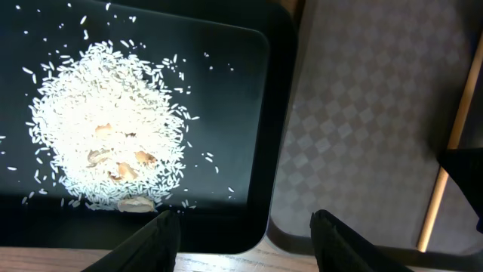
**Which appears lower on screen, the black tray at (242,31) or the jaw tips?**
the jaw tips

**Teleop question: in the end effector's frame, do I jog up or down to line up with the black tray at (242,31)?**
up

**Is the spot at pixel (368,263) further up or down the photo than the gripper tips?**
down

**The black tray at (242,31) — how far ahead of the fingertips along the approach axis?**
14.4 cm

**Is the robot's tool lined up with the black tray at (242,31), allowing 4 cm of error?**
no

